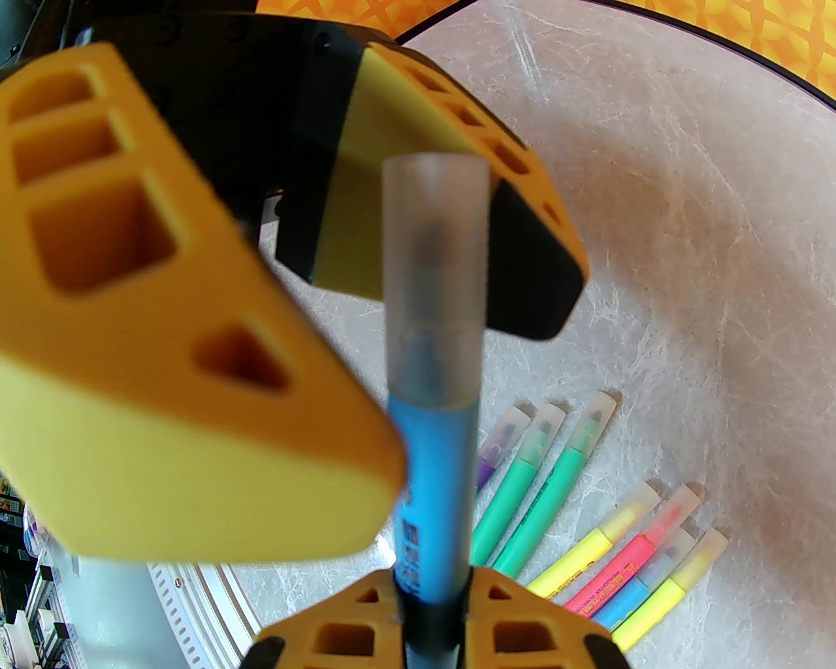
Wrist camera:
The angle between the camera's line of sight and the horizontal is 56 deg.
